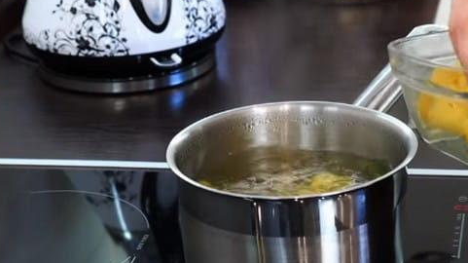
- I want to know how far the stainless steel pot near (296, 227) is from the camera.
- 1.102 meters
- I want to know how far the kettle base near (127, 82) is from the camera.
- 1.587 meters
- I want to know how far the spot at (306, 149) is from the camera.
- 1.251 meters
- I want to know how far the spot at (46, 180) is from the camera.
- 1.403 meters
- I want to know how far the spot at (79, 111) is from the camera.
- 1.552 meters
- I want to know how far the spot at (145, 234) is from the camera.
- 1.303 meters
